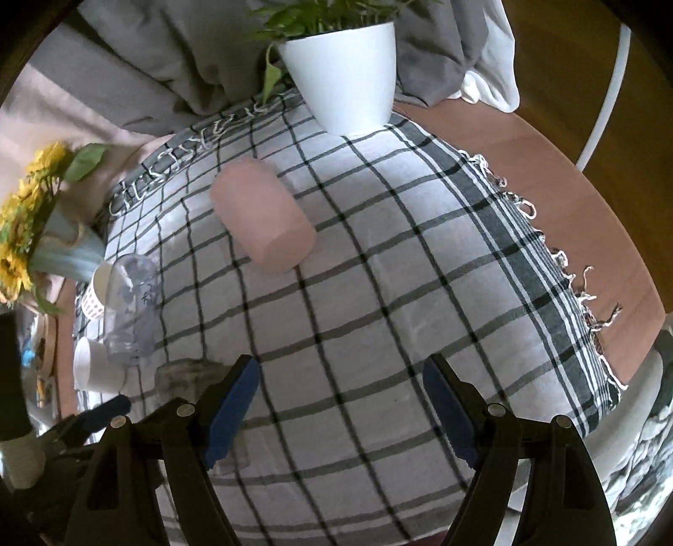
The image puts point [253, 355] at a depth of 21.3 centimetres.
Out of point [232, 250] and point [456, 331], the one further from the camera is point [232, 250].
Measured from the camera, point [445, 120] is 29.0 centimetres away.
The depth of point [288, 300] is 22.6 centimetres.
